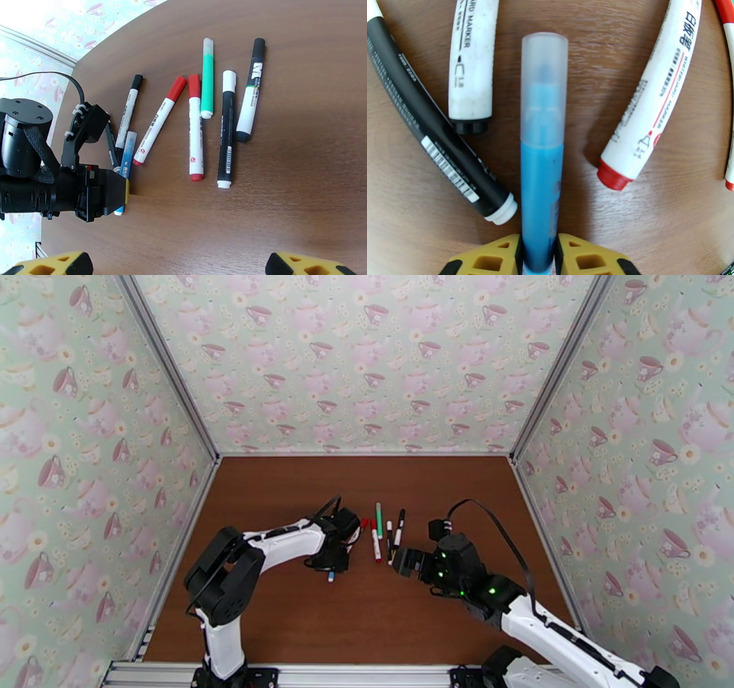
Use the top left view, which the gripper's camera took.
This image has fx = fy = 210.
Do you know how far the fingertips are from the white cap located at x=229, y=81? ~21 cm
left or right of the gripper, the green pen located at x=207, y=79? right
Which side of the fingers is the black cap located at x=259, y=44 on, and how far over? 9 cm to the right
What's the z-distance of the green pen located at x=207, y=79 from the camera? ~26 cm
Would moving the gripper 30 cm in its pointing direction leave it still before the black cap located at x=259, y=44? no
